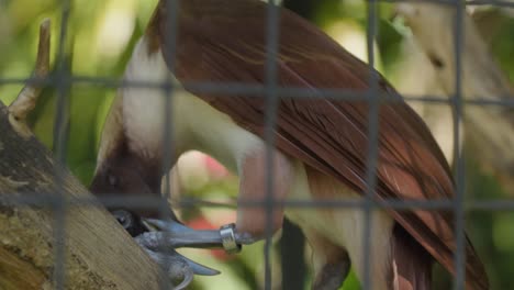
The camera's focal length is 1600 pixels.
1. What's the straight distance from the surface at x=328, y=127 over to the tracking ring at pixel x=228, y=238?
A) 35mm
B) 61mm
B) 61mm
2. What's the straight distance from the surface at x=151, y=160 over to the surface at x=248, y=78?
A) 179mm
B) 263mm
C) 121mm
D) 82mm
D) 82mm
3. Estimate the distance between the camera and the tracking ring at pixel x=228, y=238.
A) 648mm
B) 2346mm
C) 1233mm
A) 648mm
